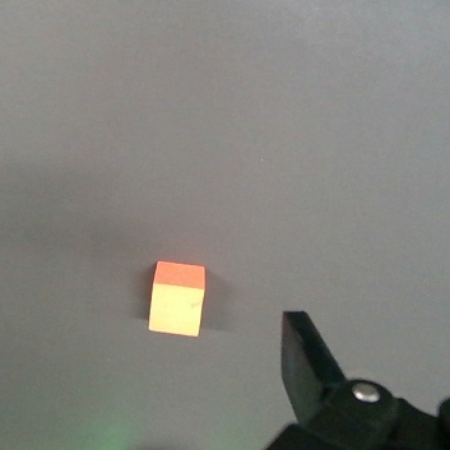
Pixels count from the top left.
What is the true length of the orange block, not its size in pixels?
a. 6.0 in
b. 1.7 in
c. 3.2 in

c

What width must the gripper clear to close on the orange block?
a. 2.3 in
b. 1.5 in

a

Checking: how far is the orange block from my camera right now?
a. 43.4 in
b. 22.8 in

b

